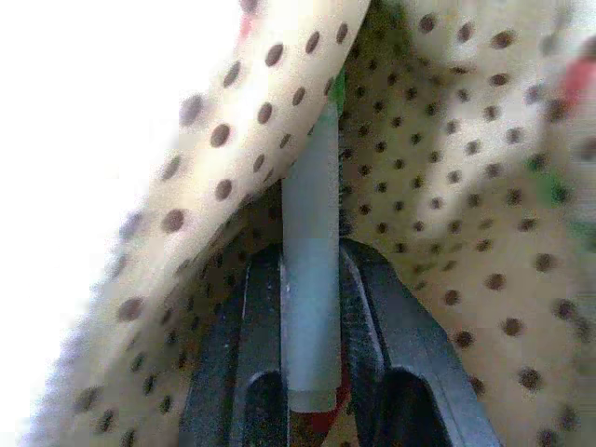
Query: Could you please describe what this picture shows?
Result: A pale, marker-like object sits between two black gripper fingers, surrounded by cream fabric with dark spots.
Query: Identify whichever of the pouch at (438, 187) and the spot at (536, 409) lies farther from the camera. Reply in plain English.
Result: The pouch at (438, 187), it's more distant.
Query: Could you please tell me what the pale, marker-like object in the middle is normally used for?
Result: Writing or drawing
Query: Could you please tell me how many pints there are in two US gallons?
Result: 16 pints
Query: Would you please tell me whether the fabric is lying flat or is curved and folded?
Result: The fabric is curved and folded.
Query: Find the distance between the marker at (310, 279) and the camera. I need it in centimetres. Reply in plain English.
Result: Maybe 8.7 centimeters.
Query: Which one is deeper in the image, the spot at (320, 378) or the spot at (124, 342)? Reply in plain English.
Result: The spot at (320, 378) sits farther back.
